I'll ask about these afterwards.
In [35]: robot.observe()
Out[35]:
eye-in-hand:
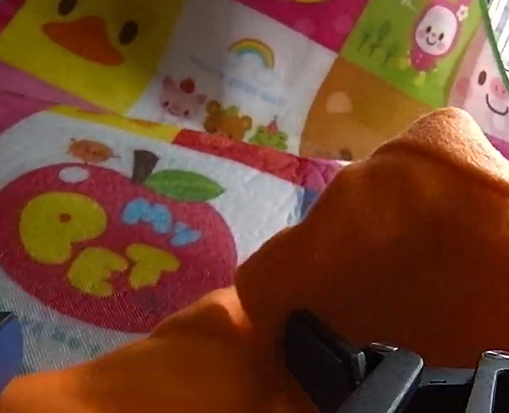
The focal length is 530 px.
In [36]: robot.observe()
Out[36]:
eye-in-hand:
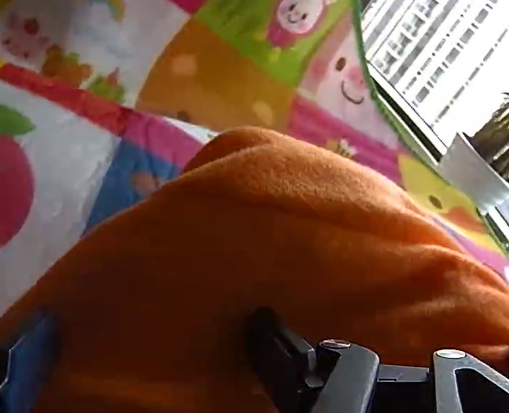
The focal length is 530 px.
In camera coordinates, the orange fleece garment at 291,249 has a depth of 5.4 inches.
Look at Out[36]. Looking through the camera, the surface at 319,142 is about 27.4 inches away.
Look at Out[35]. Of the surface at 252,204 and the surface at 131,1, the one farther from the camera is the surface at 131,1.
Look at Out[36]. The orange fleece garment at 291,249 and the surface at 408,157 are 27.6 inches apart.
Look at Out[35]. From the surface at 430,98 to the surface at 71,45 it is 18.2 inches.
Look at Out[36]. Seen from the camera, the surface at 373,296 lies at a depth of 5.5 inches.
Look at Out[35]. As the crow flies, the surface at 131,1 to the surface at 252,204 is 14.6 inches.
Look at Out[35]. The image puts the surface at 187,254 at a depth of 10.7 inches.
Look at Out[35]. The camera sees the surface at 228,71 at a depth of 22.5 inches.
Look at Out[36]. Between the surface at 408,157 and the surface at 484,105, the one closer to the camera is the surface at 408,157.
